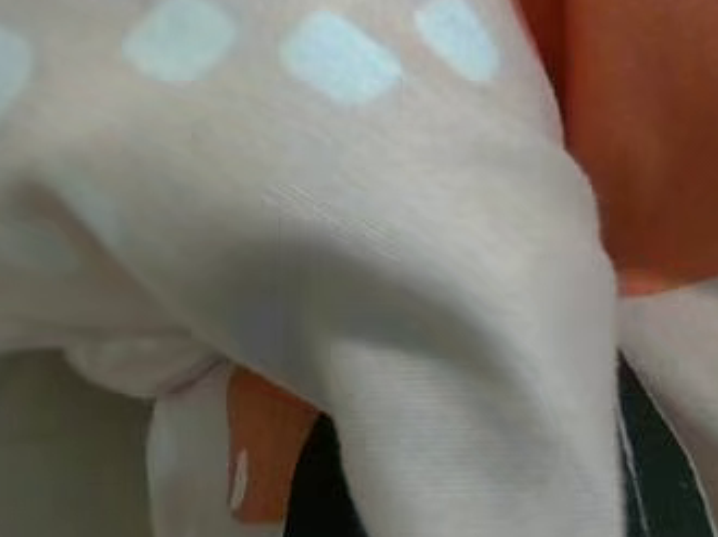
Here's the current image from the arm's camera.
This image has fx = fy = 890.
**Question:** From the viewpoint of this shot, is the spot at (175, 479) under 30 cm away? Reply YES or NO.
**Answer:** YES

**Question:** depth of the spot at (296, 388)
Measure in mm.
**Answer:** Approx. 69 mm

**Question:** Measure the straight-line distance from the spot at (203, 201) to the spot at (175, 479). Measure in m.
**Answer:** Approx. 0.067 m

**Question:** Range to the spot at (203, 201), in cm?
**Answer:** Approx. 6.3 cm

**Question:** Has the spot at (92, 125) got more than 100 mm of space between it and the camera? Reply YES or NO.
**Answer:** NO

